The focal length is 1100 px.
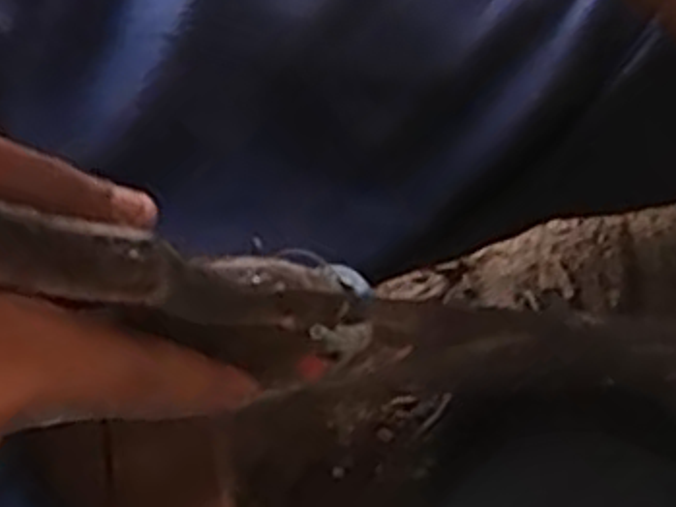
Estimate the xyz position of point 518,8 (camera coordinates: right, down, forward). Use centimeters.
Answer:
(6.6, -9.0, 39.5)

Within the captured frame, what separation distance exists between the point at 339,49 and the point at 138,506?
0.172 metres

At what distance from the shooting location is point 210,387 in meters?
0.277

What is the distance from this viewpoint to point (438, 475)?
0.516 meters

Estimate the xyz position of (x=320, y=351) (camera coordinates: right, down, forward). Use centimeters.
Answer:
(-0.4, 2.5, 28.6)

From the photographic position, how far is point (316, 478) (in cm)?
53.6

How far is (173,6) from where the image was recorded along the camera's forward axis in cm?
36.5

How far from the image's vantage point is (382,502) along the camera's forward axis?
523mm

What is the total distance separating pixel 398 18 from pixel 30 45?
12.7 cm

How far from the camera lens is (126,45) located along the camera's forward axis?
14.23 inches

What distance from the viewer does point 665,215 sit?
0.593 metres

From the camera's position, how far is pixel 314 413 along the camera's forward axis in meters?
0.544

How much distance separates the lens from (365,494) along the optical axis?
1.727 ft

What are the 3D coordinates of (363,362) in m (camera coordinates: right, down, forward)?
(0.007, 0.030, 0.303)
